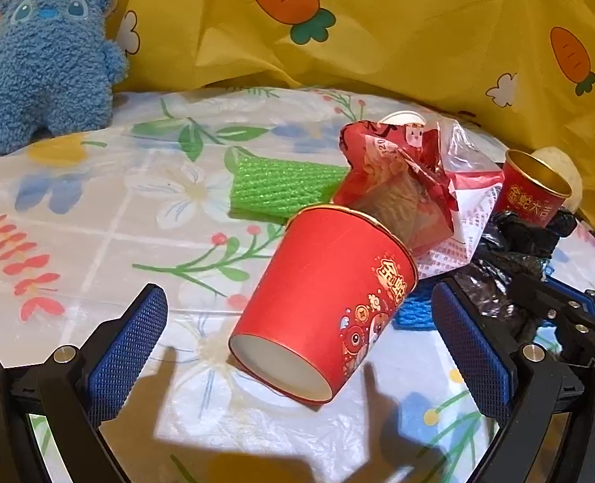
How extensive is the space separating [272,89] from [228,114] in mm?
85

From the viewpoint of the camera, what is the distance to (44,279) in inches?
6.30

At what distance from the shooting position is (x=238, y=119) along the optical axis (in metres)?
0.346

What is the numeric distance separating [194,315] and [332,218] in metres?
0.093

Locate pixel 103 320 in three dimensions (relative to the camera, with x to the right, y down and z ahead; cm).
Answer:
(-10.8, 4.8, 15.7)

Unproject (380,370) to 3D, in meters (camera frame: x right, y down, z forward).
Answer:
(0.045, 0.073, 0.168)

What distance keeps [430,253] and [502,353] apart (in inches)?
4.78

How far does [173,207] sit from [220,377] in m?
0.138

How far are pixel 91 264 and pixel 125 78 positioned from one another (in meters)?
0.279

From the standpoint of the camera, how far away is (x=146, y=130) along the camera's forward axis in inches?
11.44

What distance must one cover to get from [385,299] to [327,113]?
0.311 m

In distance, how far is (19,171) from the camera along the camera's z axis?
0.695ft

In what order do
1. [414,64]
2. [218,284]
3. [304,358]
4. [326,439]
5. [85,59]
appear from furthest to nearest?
1. [414,64]
2. [85,59]
3. [218,284]
4. [326,439]
5. [304,358]

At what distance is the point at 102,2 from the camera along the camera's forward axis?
25.1 cm

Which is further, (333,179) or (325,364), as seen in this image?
(333,179)

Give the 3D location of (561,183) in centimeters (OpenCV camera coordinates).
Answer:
(24.1, -4.3, 22.3)

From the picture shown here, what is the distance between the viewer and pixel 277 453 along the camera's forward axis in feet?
0.419

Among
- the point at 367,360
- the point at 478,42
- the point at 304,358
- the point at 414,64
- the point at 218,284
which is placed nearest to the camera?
the point at 304,358

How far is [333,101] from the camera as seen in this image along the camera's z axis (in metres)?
0.402

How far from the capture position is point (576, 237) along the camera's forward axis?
0.311 metres

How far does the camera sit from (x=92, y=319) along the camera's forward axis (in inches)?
6.08

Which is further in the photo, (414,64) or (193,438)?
(414,64)

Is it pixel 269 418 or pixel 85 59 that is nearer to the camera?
pixel 269 418
